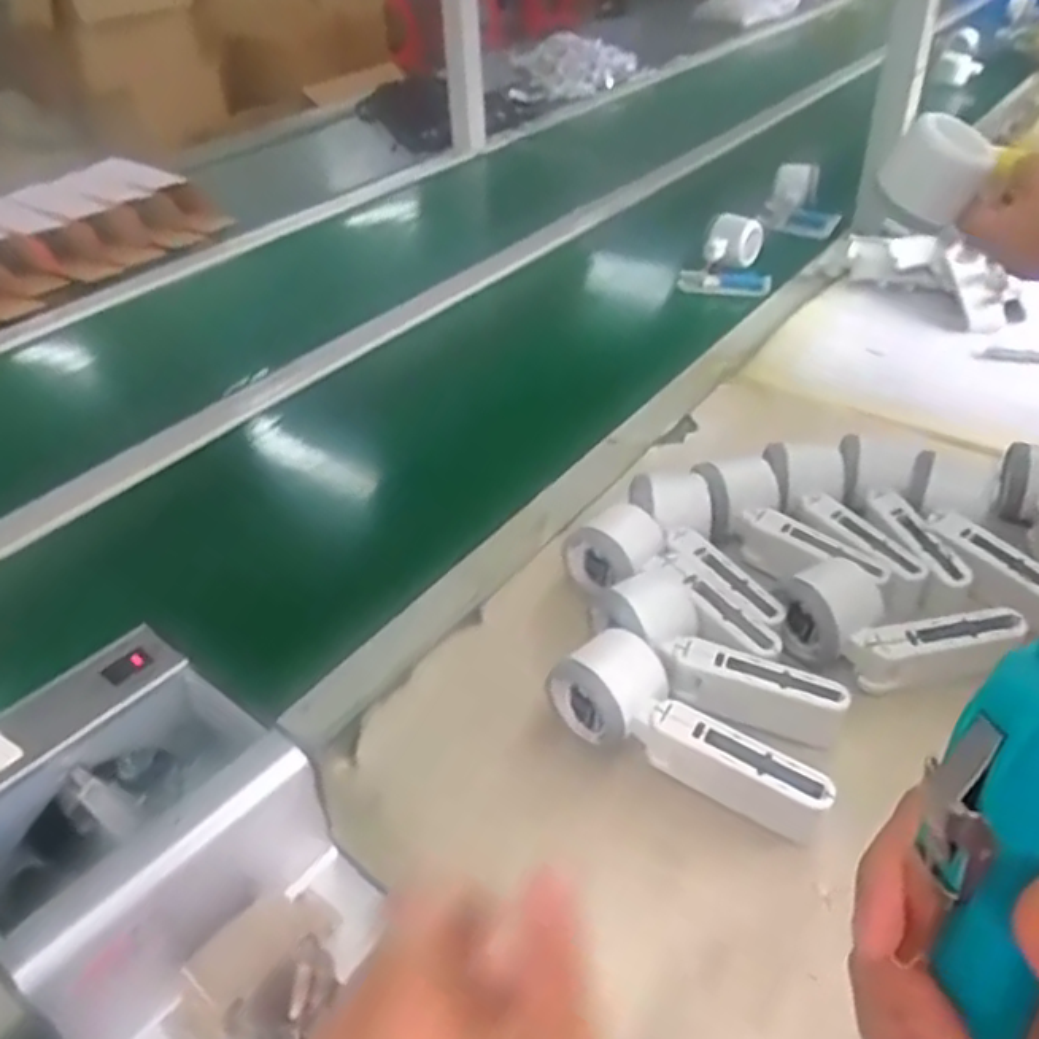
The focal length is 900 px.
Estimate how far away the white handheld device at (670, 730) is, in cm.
50.8
